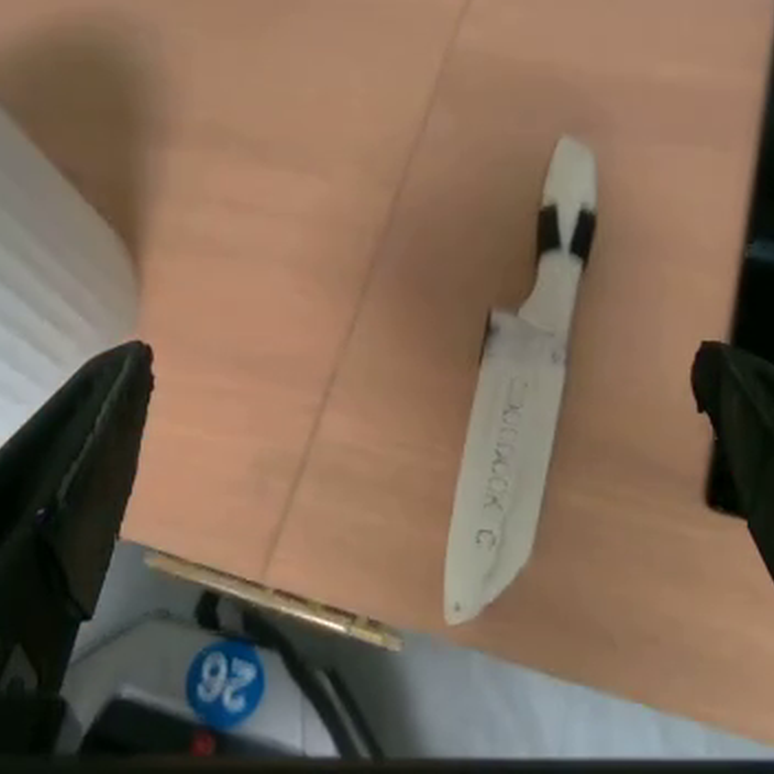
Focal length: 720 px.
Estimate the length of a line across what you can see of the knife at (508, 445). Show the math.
True size ≈ 27.7 cm
Opposite edges: (476, 617), (566, 139)
Size in the image = sqrt((566 - 476)^2 + (617 - 139)^2) = 486 px
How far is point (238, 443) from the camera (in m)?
0.39
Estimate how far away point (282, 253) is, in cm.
43.1
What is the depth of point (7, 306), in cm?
32.5
